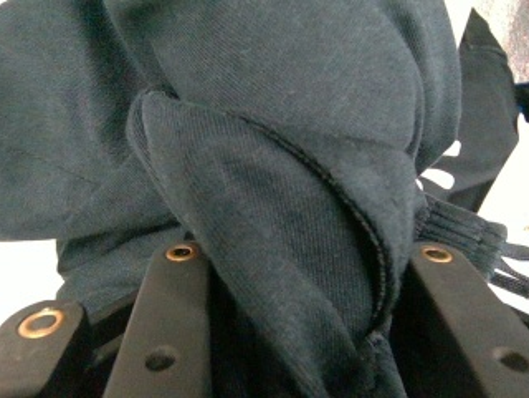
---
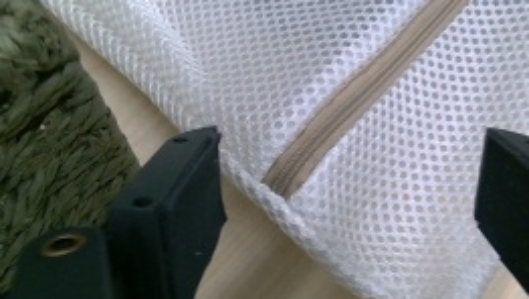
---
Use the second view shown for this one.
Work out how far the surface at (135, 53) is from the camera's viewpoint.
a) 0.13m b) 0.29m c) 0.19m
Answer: c) 0.19m
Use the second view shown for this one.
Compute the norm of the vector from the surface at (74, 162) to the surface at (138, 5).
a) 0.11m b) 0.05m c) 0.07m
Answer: a) 0.11m
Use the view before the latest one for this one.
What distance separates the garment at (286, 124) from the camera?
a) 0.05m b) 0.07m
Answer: b) 0.07m
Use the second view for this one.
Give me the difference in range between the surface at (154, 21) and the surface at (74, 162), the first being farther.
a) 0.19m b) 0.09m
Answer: b) 0.09m
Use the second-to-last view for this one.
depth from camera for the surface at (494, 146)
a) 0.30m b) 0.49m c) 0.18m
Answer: a) 0.30m
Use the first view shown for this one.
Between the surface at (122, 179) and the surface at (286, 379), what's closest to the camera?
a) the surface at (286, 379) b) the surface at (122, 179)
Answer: a) the surface at (286, 379)
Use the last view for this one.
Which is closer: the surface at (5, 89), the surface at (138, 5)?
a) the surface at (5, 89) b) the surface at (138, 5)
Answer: a) the surface at (5, 89)
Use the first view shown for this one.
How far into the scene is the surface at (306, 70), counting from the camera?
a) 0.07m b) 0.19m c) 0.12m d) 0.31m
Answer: a) 0.07m
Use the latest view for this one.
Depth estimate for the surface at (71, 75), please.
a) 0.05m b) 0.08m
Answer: b) 0.08m
